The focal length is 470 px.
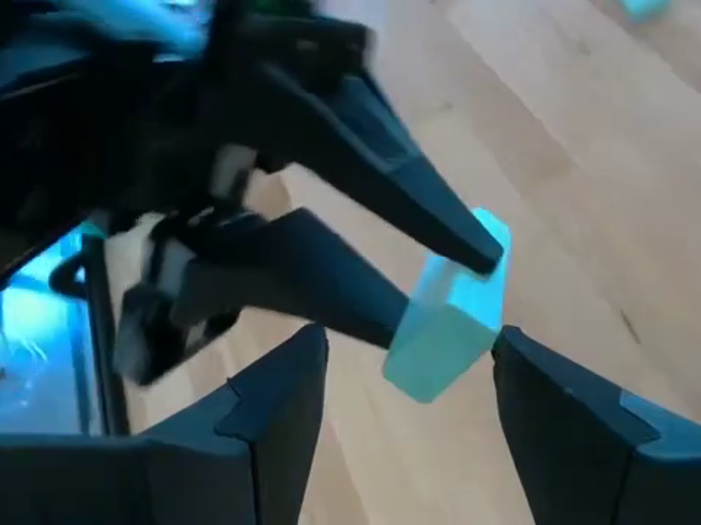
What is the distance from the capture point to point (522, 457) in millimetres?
87

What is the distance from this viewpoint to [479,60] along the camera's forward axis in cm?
44.8

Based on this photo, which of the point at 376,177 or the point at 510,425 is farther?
the point at 376,177

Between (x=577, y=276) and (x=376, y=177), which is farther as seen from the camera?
(x=577, y=276)

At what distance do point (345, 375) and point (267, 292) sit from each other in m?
0.278

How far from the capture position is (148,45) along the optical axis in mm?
129

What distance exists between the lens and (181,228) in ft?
0.521

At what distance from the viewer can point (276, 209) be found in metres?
0.528

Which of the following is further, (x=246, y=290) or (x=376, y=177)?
(x=246, y=290)

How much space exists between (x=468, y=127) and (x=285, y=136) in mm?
344

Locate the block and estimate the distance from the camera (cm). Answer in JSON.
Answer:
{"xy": [447, 328], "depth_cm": 11.5}

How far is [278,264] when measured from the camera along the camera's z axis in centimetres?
15.2

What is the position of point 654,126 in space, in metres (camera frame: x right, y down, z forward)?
(0.228, -0.102, 0.344)

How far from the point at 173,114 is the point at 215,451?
0.112 meters

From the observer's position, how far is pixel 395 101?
0.489 meters

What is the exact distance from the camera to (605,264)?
0.332m

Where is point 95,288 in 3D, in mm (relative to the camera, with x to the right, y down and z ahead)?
(-346, 35, 651)

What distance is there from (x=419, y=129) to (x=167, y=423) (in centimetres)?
43.4
